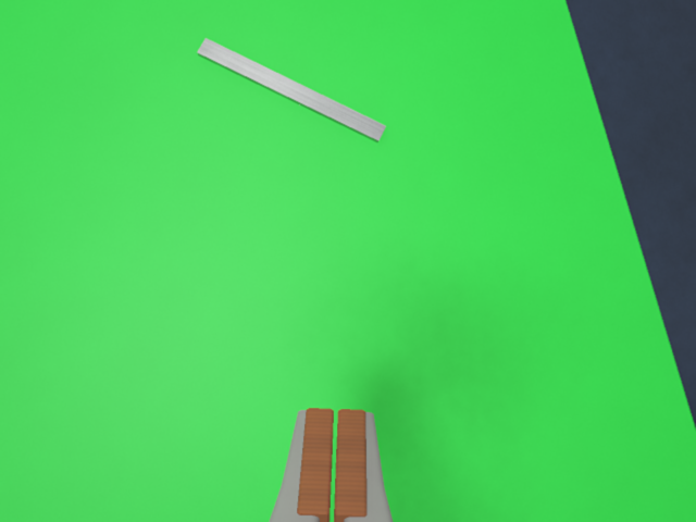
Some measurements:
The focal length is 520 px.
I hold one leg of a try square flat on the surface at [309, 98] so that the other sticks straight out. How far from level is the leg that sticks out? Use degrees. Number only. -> 89
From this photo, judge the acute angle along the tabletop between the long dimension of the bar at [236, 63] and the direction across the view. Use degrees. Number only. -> 25
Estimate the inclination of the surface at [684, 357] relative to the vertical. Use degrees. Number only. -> 90
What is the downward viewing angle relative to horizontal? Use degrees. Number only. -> 79
